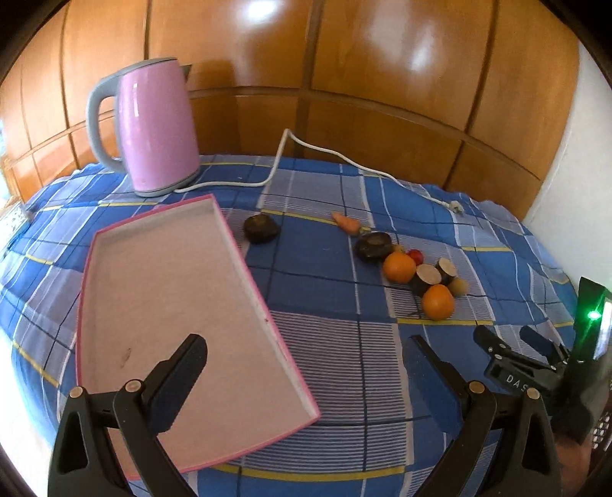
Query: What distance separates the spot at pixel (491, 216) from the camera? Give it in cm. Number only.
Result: 46.6
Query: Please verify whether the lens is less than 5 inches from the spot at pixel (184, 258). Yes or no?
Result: No.
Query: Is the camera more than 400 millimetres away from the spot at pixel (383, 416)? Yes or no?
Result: No.
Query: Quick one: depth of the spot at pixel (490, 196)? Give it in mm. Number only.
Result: 492
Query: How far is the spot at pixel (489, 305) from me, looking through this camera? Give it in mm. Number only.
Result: 263
